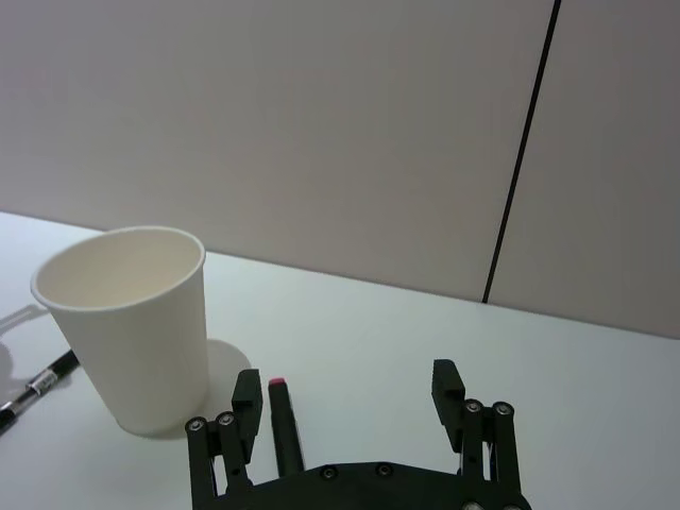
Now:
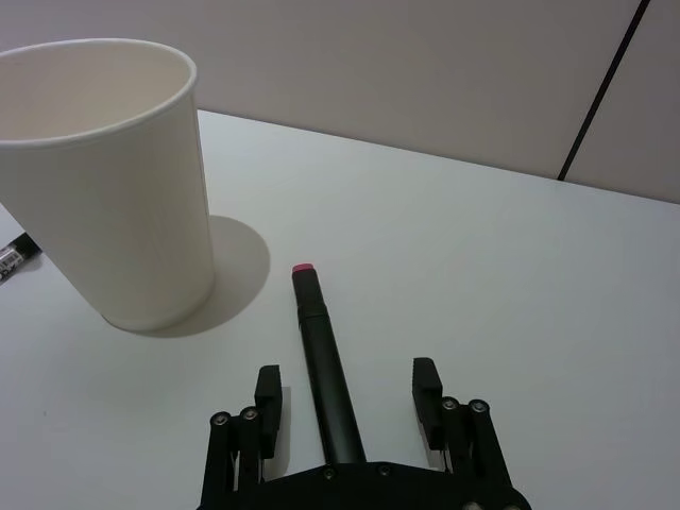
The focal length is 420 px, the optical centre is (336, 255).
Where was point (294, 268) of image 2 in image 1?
[270, 381]
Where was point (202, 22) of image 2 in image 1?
[206, 189]
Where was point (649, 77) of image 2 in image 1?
[527, 232]
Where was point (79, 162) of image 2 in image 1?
[127, 318]
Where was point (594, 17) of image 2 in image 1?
[481, 195]
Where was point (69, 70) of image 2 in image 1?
[116, 246]
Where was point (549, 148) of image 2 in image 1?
[470, 279]
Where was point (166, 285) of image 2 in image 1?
[171, 397]
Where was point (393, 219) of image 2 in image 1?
[350, 338]
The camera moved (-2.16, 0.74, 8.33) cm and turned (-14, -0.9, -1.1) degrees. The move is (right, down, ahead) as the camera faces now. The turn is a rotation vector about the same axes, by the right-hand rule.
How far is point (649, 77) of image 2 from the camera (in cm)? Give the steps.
In image 1: (527, 232)
Lens distortion: small
Corrected for the turn = (527, 232) rotated by (14, 0.9, 1.1) degrees = (545, 129)
Shift in x = 545 − 649 = -104 px
Pixels from centre = 545 − 336 = 209 px
Depth = (focal length × move right − pixels from centre × move ahead) ÷ shift = (420 × (-2.16) − 209 × 8.33) ÷ (-104) = (-907.2 − 1740.97) ÷ (-104) = -2648.17 ÷ (-104) = 25.5 cm
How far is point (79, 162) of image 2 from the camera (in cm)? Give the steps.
In image 1: (127, 318)
Lens distortion: small
Corrected for the turn = (127, 318) rotated by (14, 0.9, 1.1) degrees = (136, 211)
Shift in x = 136 − 79 = 57 px
Pixels from centre = 136 − 336 = -200 px
Depth = (focal length × move right − pixels from centre × move ahead) ÷ shift = (420 × (-2.16) − (-200) × 8.33) ÷ 57 = (-907.2 − (-1666)) ÷ 57 = 758.8 ÷ 57 = 13.3 cm
